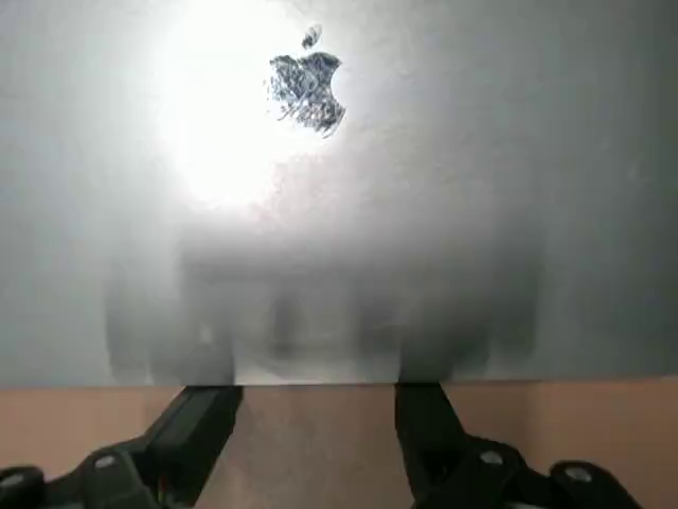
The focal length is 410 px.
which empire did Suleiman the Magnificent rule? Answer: The Ottoman Empire
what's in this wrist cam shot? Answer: A silver metal surface with a scuffed Apple logo, likely a laptop lid, fills most of the view above a tan surface, with two black gripper fingers at the bottom edge.
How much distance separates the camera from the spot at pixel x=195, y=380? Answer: 14 centimetres
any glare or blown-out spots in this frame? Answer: Yes, a bright blown-out spot at upper left
